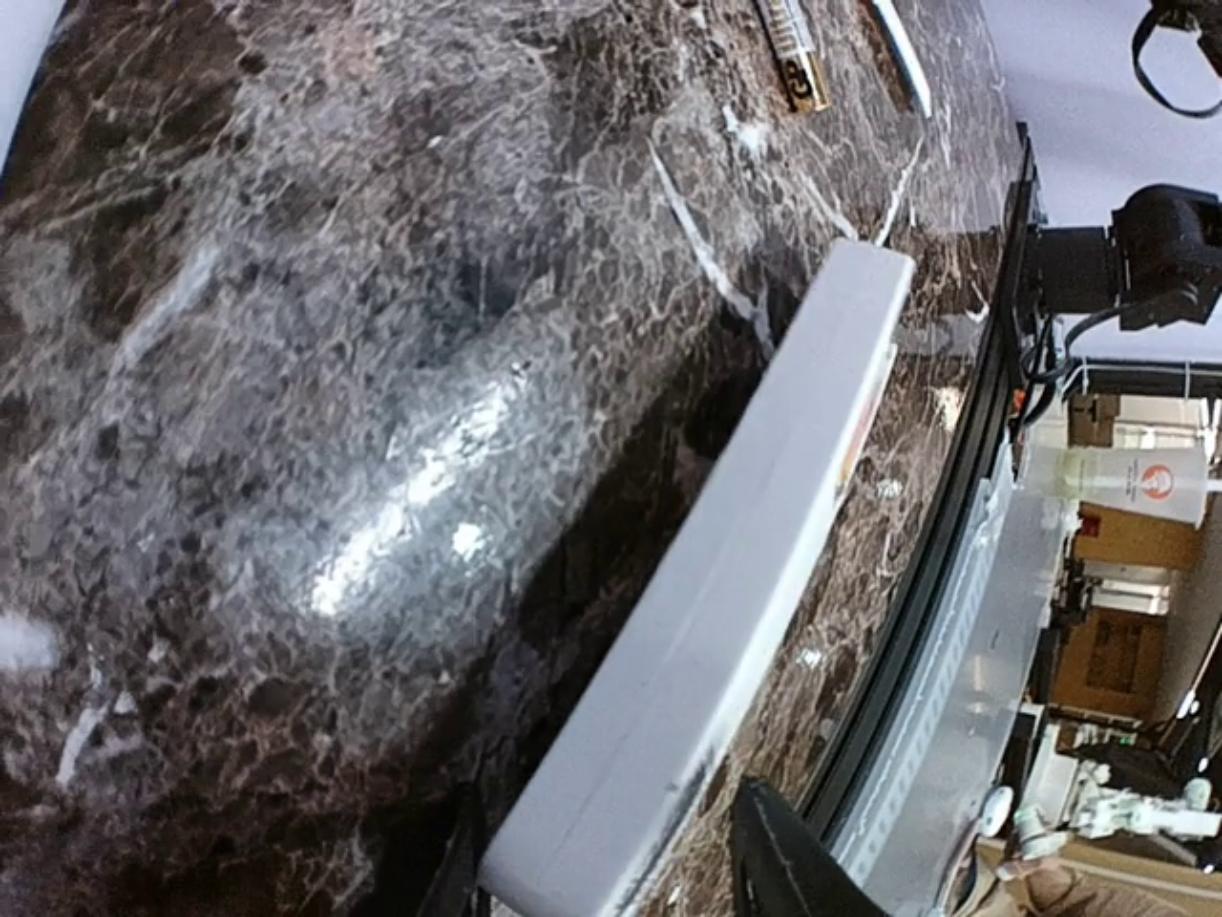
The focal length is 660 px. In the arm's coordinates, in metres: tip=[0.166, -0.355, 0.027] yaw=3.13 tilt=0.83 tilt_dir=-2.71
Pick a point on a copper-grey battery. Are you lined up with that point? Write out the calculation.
Copper-grey battery: pixel (787, 27)
Where the gripper would land if it went straight down: (540, 769)
Offset right in the image ≈ 0.073 m
Offset up in the image ≈ 0.155 m
Image right, in the arm's axes = (cos(yaw), sin(yaw)) = (cos(3.13), sin(3.13)) = (-1.000, 0.012)
Image up, in the arm's axes = (-sin(yaw), cos(yaw)) = (-0.012, -1.000)
Move = offset right · image right + offset up · image up = 0.073 · (-1.000, 0.012) + 0.155 · (-0.012, -1.000) = (-0.075, -0.154) m
Goal = tip + move = (0.166, -0.355) + (-0.075, -0.154) = (0.091, -0.509) m
Distance to move = √((-0.075)² + (-0.154)²) = 0.171 m
Lined up (within 0.02 m)? 0.171 ≥ 0.02, so no
